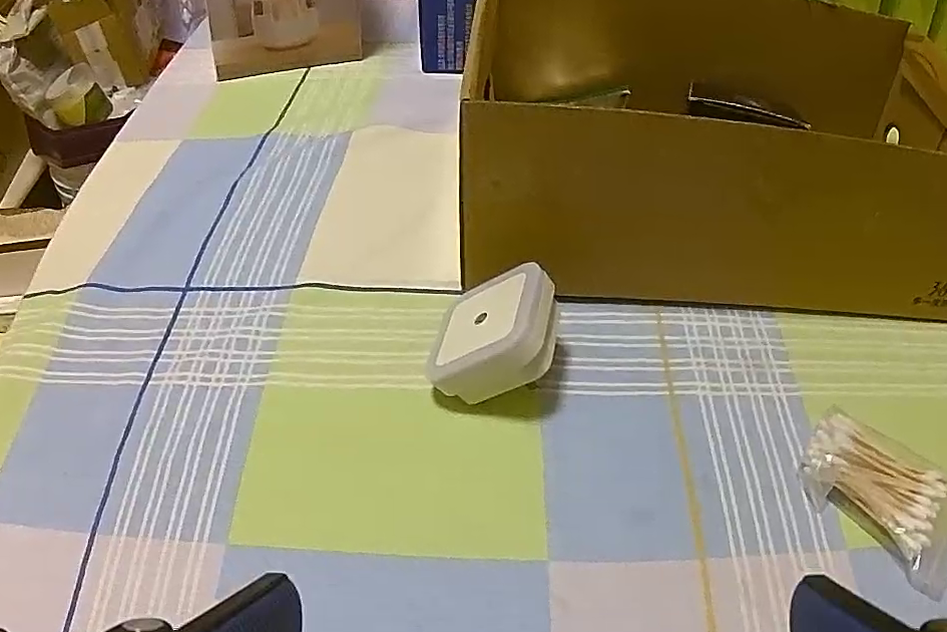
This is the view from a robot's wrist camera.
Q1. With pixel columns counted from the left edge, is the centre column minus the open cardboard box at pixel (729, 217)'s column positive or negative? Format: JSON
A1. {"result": "negative"}

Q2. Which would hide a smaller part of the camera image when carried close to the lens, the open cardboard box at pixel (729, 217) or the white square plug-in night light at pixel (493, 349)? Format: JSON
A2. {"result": "the white square plug-in night light"}

